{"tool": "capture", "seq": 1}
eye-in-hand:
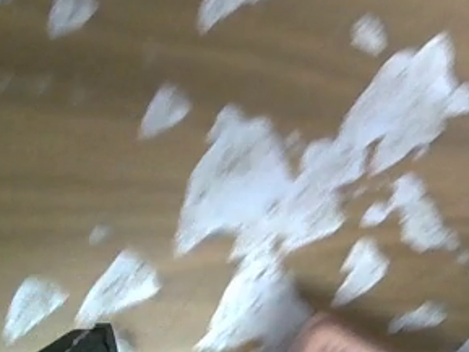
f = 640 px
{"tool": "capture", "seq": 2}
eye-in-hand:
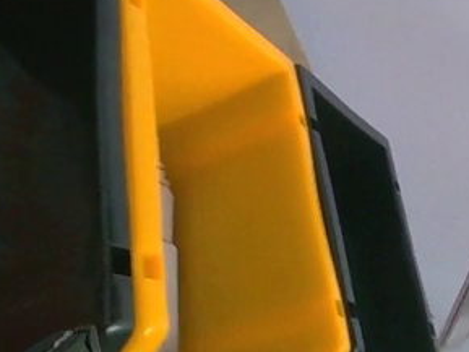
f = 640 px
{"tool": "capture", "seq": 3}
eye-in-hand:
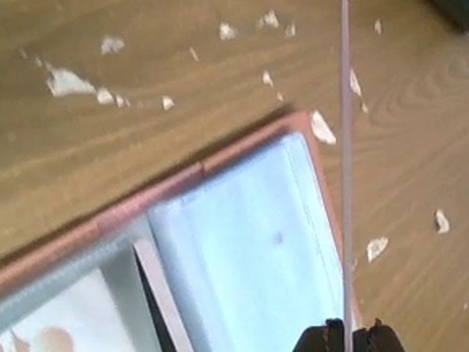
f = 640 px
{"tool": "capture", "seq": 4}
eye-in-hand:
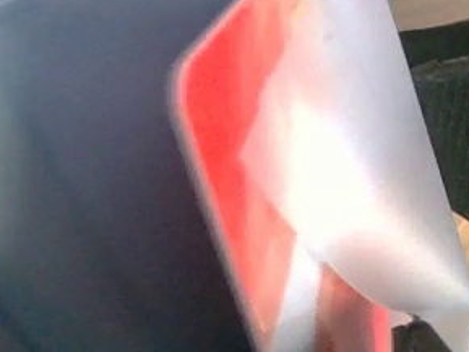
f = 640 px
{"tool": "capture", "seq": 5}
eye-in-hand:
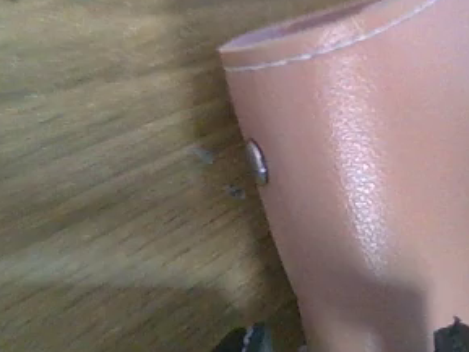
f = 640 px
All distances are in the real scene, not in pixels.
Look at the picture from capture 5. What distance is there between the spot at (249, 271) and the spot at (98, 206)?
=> 1.1 inches
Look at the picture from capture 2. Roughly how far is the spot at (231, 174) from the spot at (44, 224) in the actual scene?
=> 5.1 inches
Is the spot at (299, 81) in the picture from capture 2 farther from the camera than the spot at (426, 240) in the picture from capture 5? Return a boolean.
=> True
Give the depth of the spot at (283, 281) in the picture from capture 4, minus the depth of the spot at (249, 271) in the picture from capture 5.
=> -0.8 inches
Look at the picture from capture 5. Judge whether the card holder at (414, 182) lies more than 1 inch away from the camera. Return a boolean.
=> True
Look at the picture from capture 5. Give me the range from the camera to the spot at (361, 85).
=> 3.3 inches
